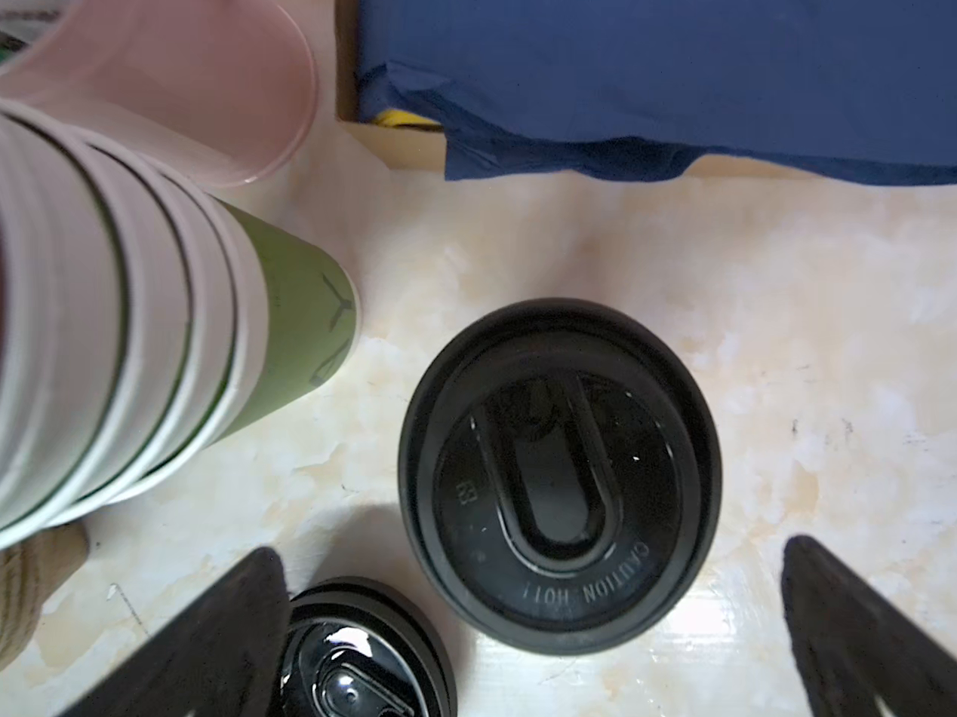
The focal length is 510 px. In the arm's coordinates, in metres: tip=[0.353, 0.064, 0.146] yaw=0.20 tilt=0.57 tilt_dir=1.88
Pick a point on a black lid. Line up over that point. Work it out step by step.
Black lid: pixel (560, 443)
Spot straight below the gripper: (547, 514)
Offset right in the image ≈ 0.003 m
Offset up in the image ≈ 0.017 m
Image right, in the arm's axes = (cos(yaw), sin(yaw)) = (cos(0.20), sin(0.20)) = (0.980, 0.199)
Image up, in the arm's axes = (-sin(yaw), cos(yaw)) = (-0.199, 0.980)
Move = offset right · image right + offset up · image up = 0.003 · (0.980, 0.199) + 0.017 · (-0.199, 0.980) = (0.000, 0.017) m
New position = tip + move = (0.353, 0.064) + (0.000, 0.017) = (0.353, 0.081) m
Length of the move = √(0.000² + 0.017²) = 0.017 m
Already lined up (within 0.02 m)? 0.017 < 0.02, so yes
